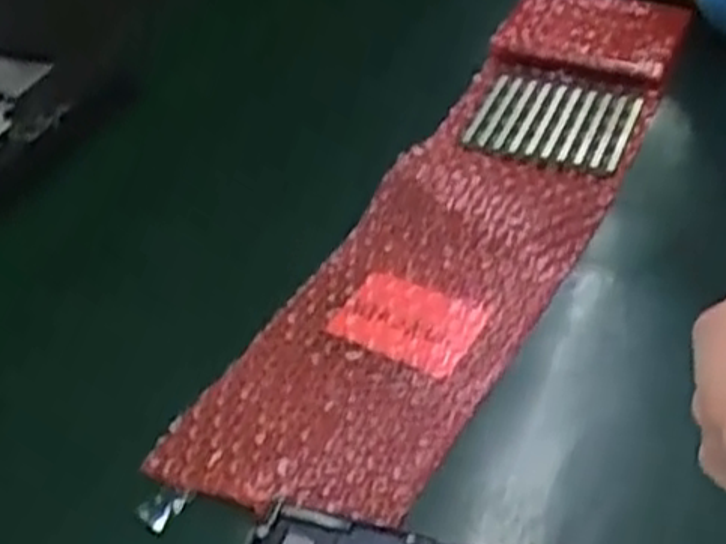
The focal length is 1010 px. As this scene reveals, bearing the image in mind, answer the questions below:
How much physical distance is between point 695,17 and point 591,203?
20.2cm

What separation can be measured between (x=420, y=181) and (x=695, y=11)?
25.0 cm

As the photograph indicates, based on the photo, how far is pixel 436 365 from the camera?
19.14 inches

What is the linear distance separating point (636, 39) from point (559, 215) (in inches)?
8.49

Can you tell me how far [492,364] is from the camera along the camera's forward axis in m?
0.489

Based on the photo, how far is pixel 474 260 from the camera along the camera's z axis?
1.780ft

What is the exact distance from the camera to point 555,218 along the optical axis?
0.556m

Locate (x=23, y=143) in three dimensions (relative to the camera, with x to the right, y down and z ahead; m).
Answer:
(-0.206, -0.078, 0.633)

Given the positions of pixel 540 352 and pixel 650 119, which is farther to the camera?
pixel 650 119

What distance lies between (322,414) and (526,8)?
14.72 inches

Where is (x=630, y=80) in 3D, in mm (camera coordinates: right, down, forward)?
(176, -126, 656)

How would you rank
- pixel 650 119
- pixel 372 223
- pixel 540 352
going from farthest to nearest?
pixel 650 119
pixel 372 223
pixel 540 352

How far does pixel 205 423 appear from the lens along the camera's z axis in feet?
1.545

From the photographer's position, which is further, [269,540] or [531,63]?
[531,63]

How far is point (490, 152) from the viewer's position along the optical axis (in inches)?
24.27

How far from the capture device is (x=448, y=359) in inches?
19.35

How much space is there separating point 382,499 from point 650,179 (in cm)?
27.3

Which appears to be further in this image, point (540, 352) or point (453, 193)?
point (453, 193)

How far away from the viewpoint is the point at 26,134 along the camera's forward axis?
636mm

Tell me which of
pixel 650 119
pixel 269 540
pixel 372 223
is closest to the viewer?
pixel 269 540

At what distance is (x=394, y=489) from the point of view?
1.438ft

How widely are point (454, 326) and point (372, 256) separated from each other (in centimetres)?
7.4

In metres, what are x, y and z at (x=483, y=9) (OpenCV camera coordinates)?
(0.118, -0.256, 0.985)
